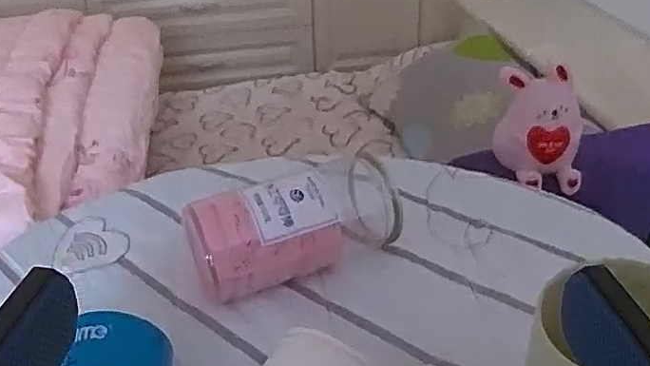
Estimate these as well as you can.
### how big is the pink jar @ (257, 239) lengthwise
13.5cm

### What width must the gripper clear to close on the pink jar @ (257, 239)?
6.4cm

### What's the camera's distance to the pink jar @ (257, 239)?
34.0cm

